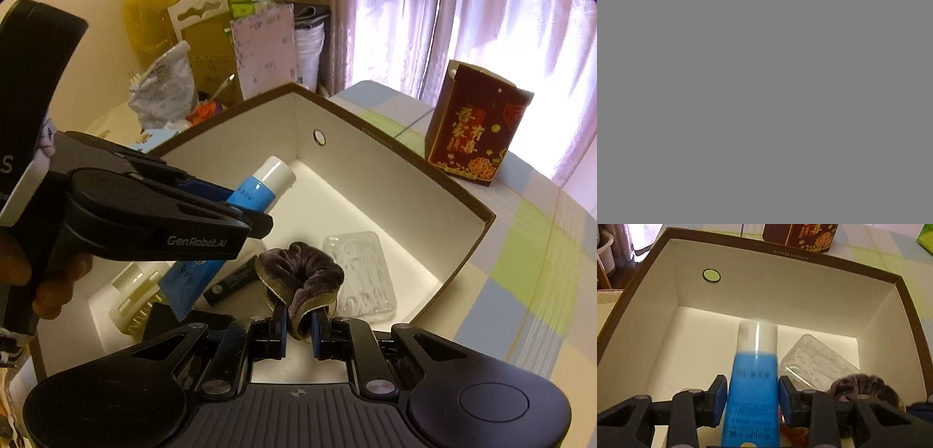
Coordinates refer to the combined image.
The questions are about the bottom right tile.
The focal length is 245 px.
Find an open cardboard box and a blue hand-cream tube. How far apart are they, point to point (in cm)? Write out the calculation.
Open cardboard box: at (822, 282), depth ≈ 24.5 cm
Blue hand-cream tube: at (754, 390), depth ≈ 13.7 cm
Offset in the image plane ≈ 10.6 cm
Depth offset = 24.5 - 13.7 = 10.8 cm
Straight-line distance = sqrt(offset in the image plane^2 + depth offset^2) = sqrt(10.6^2 + 10.8^2) = 15.1 cm
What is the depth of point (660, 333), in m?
0.252
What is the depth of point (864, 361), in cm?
28.0
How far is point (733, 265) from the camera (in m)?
0.245
